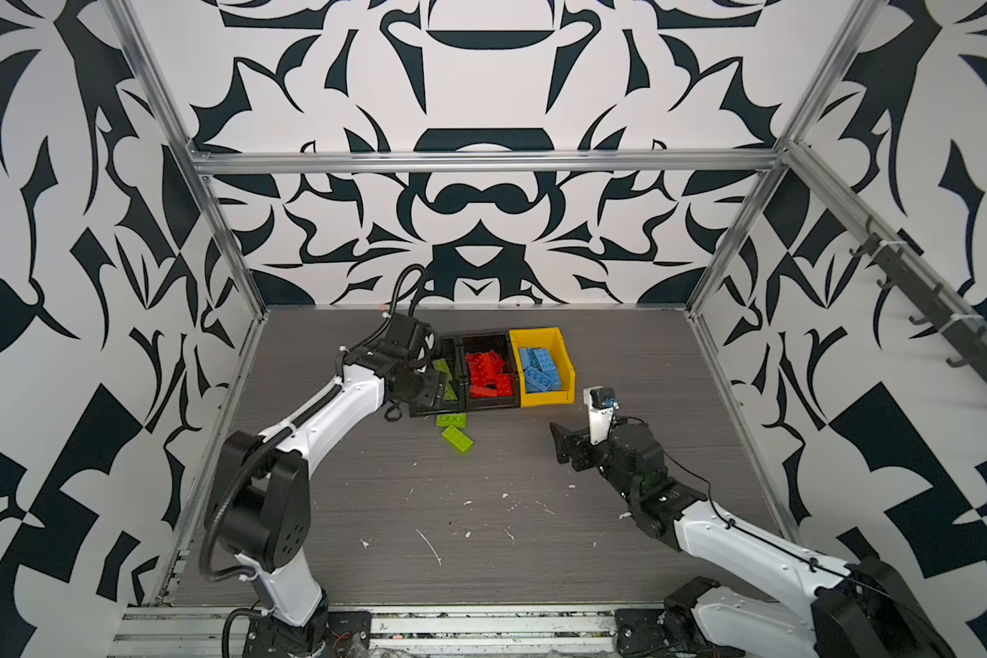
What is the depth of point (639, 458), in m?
0.64
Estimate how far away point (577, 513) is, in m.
0.90
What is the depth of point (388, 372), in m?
0.63
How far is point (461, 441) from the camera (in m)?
0.97
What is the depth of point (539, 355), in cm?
108.3
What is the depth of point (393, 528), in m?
0.88
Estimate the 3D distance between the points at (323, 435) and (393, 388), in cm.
14.9
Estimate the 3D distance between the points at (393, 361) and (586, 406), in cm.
33.4
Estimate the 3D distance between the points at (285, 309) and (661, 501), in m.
1.03
